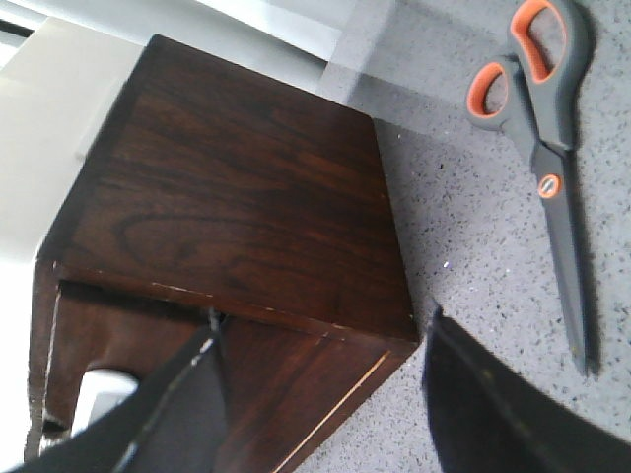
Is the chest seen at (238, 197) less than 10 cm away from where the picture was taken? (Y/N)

N

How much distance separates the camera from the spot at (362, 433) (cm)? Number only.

31.6

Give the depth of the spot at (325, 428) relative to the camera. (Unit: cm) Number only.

35.0

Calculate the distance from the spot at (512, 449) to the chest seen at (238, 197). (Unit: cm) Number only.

25.4

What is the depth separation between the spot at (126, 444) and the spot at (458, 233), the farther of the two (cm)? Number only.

19.9

